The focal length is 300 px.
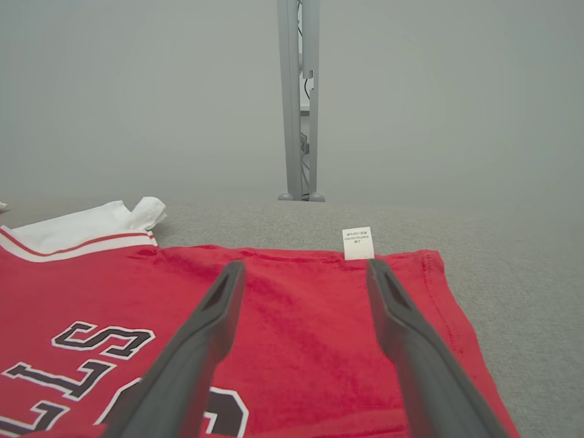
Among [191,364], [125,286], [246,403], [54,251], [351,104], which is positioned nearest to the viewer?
[191,364]

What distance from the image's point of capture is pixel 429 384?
0.059 metres

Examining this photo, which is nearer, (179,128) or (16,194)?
(179,128)

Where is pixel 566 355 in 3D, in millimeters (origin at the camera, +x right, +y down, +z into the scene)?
(178, 88, 177)

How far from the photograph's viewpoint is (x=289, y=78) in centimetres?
62.8

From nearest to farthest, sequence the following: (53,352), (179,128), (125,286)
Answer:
(53,352) → (125,286) → (179,128)

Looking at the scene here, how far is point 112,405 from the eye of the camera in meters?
0.160

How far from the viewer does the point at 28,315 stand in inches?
8.72

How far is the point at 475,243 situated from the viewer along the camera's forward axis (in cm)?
29.9

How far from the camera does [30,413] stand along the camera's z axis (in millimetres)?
155

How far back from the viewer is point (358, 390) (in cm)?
15.7

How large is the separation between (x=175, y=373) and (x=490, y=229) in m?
0.363

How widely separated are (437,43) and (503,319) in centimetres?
53.3

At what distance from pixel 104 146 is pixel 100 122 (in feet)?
0.188

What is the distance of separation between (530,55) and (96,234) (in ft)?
2.370

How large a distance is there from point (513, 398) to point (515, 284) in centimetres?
11.6

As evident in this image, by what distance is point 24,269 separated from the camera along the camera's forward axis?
27.2 centimetres

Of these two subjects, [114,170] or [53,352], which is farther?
[114,170]

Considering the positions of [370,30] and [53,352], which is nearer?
[53,352]

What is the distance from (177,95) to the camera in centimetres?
67.6

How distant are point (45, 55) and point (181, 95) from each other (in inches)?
12.48

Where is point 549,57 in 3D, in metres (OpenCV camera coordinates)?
(0.456, -0.287, 0.521)

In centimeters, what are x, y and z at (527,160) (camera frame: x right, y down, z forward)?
(48.5, -12.2, 60.3)
